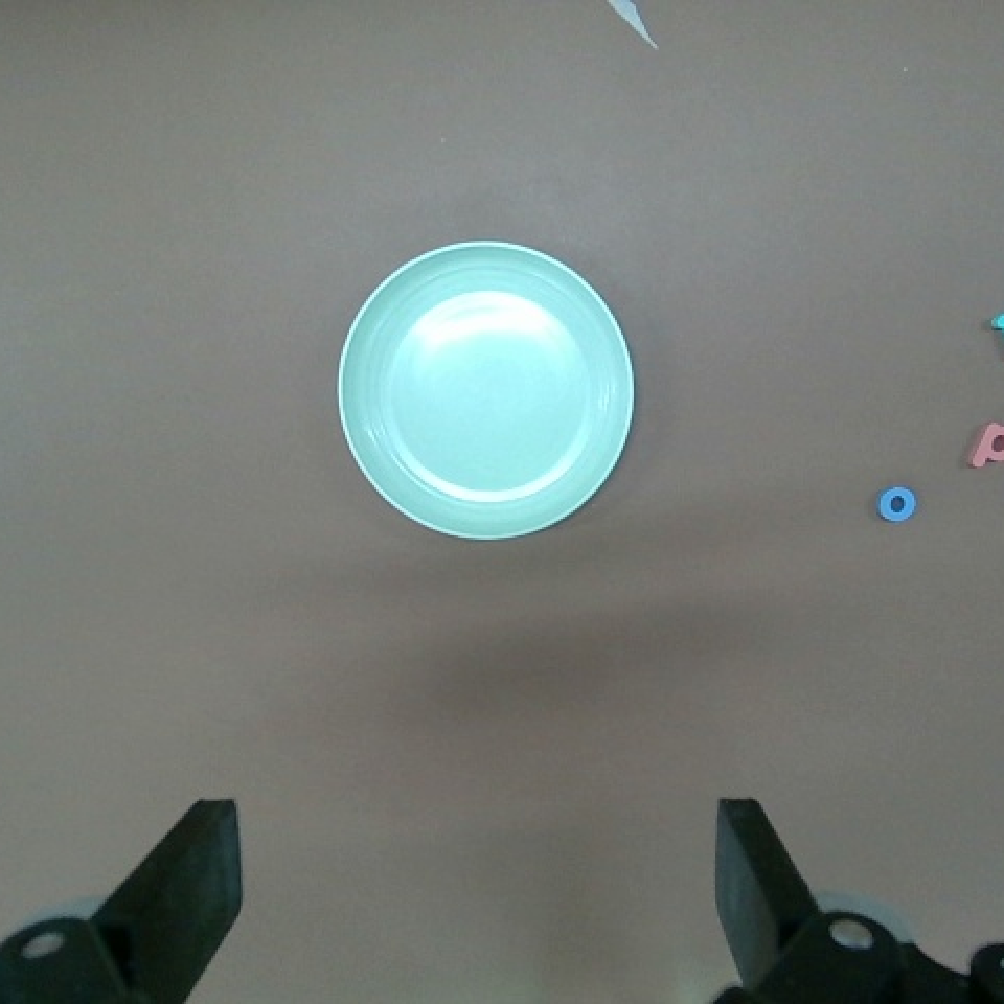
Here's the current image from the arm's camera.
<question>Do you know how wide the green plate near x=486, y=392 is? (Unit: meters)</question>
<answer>0.198 meters</answer>
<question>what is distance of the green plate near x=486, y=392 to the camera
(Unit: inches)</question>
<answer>22.0 inches</answer>
